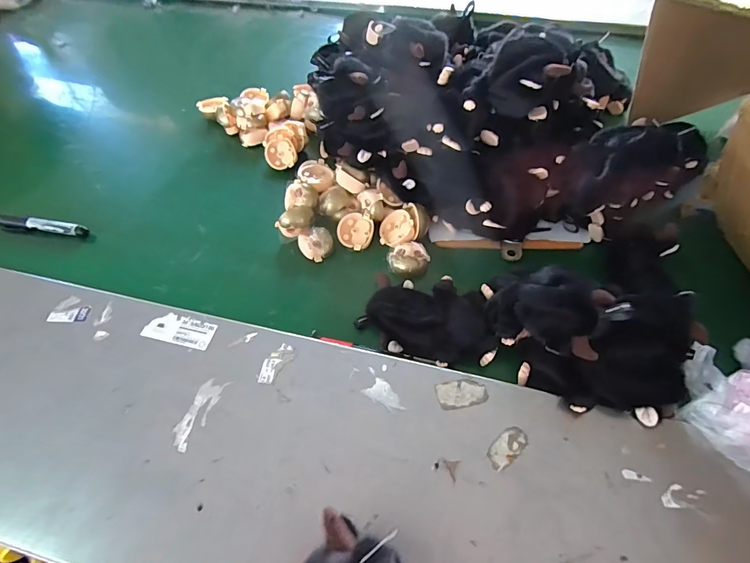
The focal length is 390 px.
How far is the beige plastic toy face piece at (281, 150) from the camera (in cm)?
61.1
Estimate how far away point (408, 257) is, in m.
0.49
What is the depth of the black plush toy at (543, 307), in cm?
39.9
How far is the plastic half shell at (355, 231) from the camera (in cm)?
52.5
